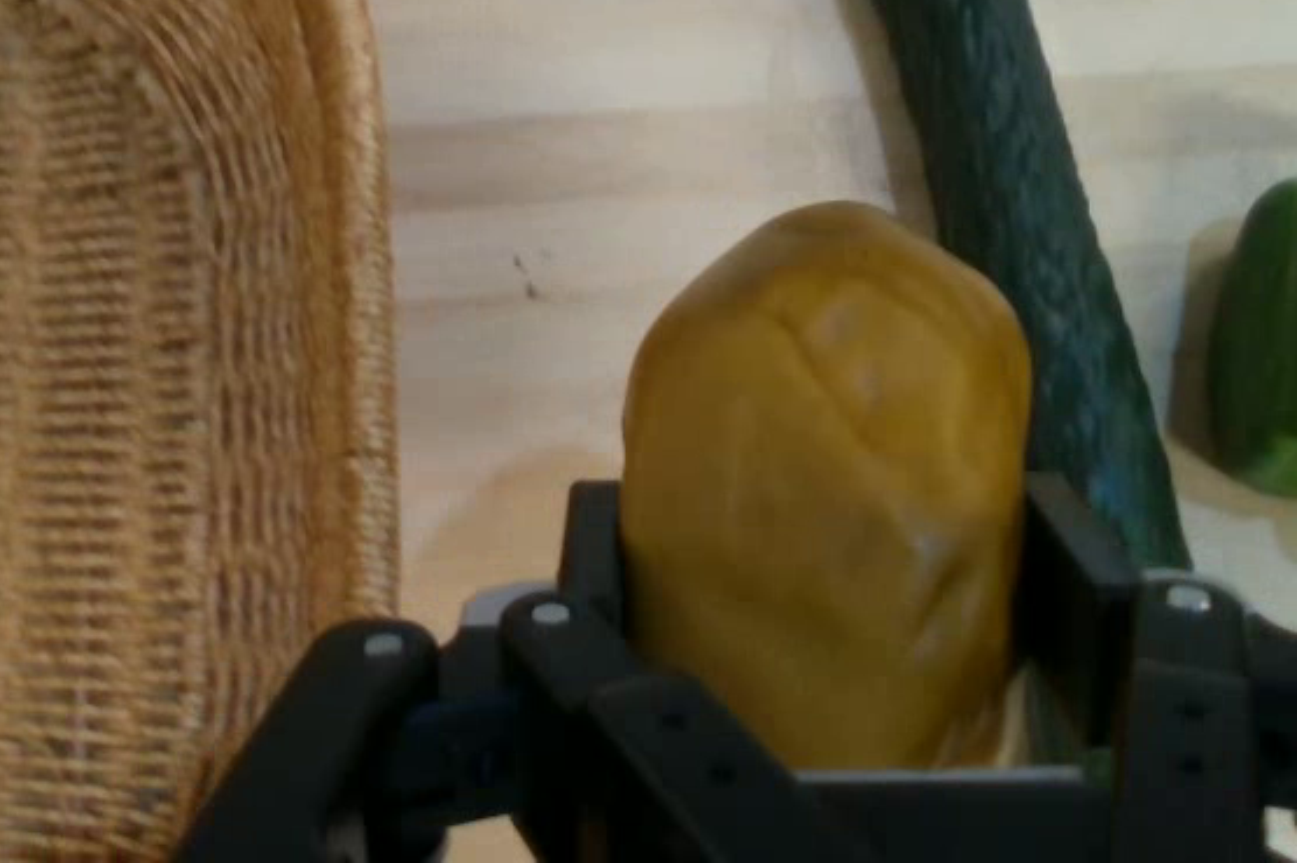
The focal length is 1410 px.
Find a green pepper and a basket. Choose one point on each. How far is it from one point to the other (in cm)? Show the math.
Green pepper: at (1263, 341), depth ~ 33.3 cm
Basket: at (85, 327), depth ~ 33.3 cm
Difference in the image plane ~ 27.6 cm
Depth difference = 33.3 - 33.3 = 0.0 cm
Straight-line distance = sqrt(difference in the image plane**2 + depth difference**2) = sqrt(27.6**2 + 0.0**2) = 27.6 cm
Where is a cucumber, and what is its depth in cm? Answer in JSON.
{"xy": [983, 141], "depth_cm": 34.7}
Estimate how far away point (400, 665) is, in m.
0.13
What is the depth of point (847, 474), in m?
0.15
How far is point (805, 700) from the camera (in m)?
0.15
